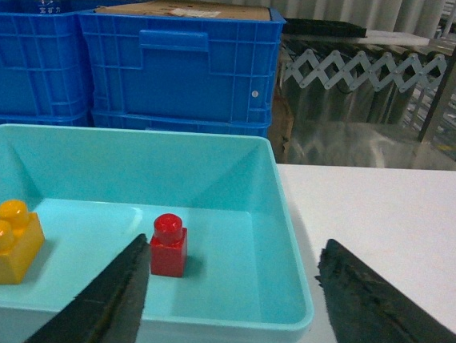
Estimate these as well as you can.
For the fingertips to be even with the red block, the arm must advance 14cm.
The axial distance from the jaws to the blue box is 11cm.
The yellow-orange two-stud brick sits 25cm from the gripper's fingertips.
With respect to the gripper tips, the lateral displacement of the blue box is 5cm to the right.
